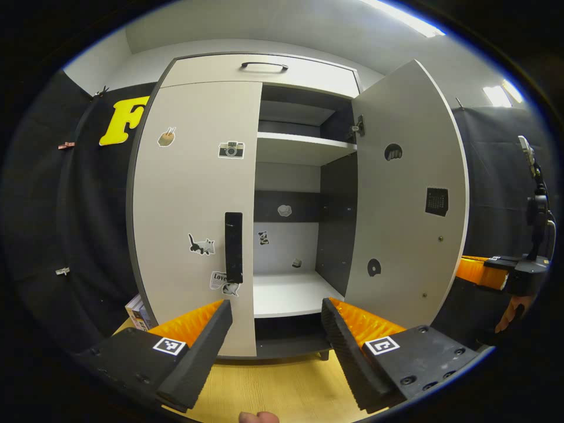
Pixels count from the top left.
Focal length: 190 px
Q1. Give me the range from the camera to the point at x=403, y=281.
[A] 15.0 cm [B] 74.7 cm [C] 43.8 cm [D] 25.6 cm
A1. D

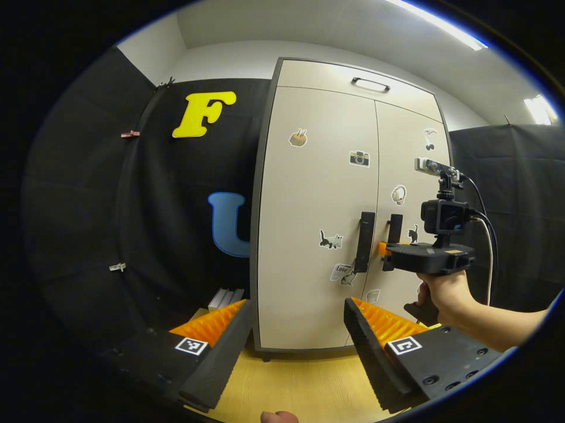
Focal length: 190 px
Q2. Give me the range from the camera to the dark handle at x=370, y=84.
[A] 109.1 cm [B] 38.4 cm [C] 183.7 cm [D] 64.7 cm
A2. B

